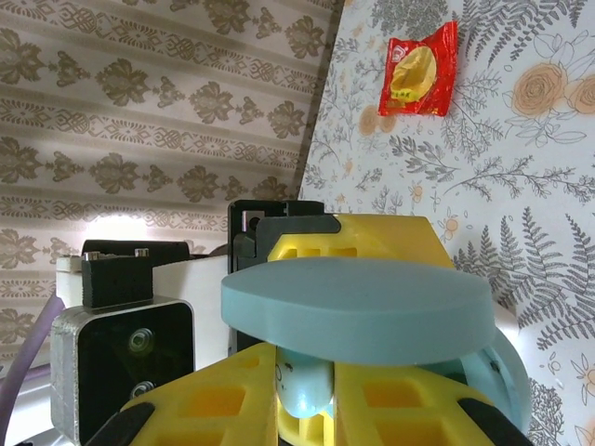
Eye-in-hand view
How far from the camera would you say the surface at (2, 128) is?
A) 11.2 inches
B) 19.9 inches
B
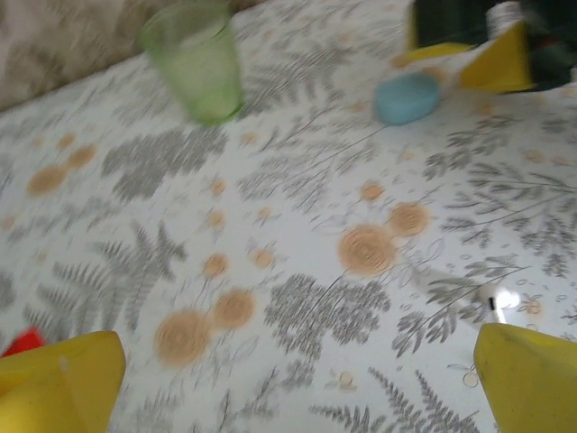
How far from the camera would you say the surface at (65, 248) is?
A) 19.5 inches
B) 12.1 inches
B
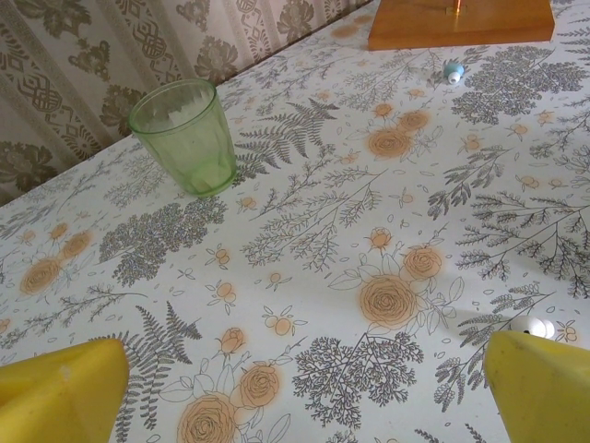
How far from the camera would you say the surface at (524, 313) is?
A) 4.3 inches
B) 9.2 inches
B
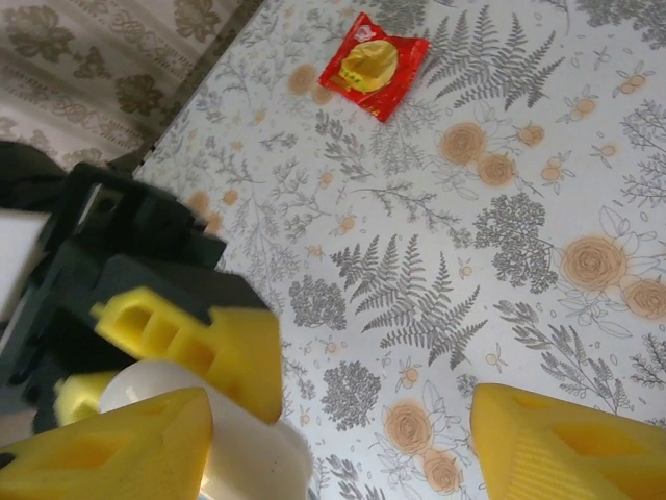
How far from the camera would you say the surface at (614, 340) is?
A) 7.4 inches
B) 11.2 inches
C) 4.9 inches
B
